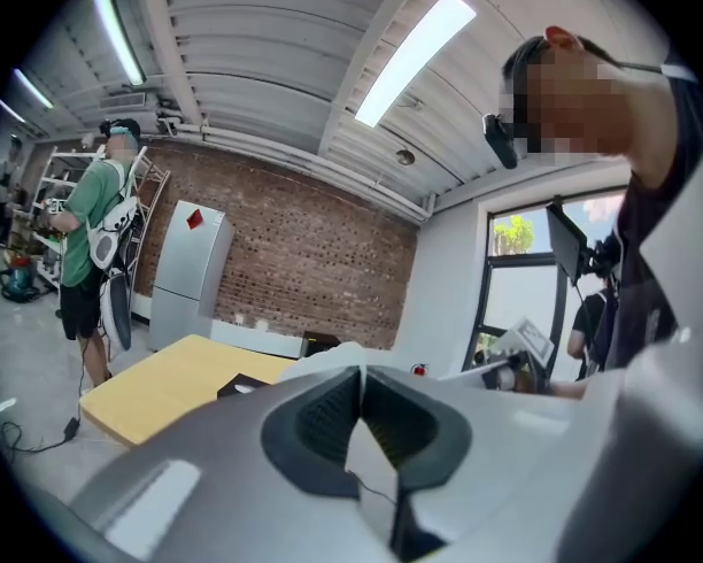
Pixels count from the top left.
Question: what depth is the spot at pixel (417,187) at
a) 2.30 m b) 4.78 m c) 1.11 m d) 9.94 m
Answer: a) 2.30 m

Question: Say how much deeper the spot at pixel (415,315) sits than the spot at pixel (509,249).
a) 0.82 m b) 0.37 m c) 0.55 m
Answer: a) 0.82 m

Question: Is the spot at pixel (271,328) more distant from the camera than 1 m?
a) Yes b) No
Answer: a) Yes

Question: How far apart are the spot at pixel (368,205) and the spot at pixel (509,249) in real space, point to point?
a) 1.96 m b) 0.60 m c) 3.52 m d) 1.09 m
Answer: a) 1.96 m

